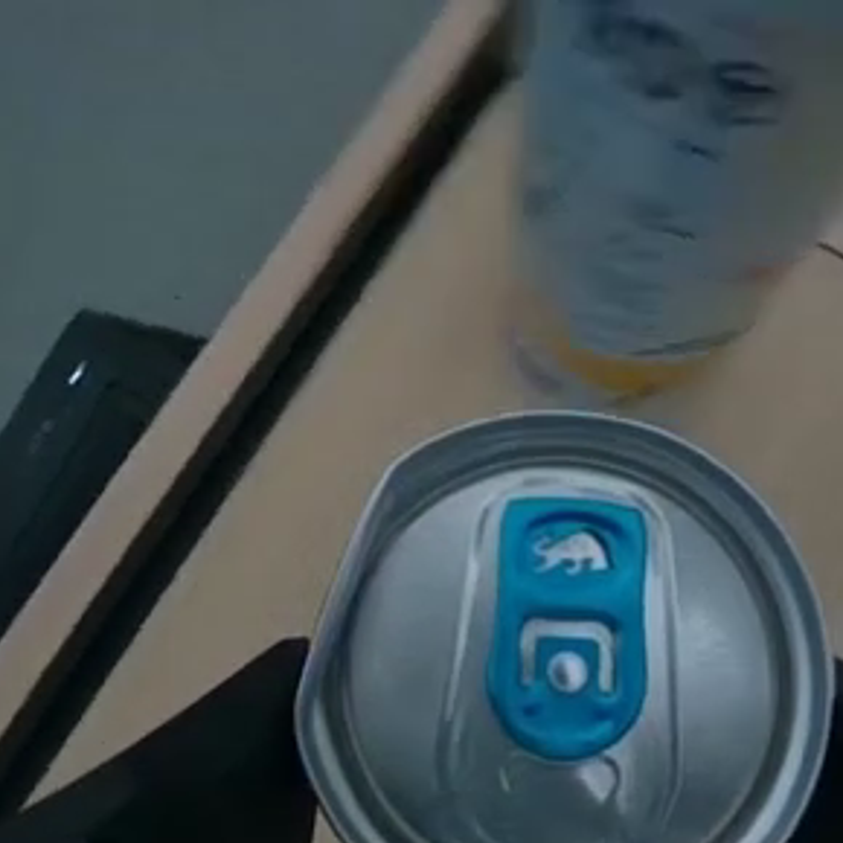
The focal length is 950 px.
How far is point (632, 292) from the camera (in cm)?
15.3
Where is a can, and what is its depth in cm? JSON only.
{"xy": [565, 699], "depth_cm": 8.2}
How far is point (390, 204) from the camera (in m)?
0.269
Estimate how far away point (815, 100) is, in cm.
10.2
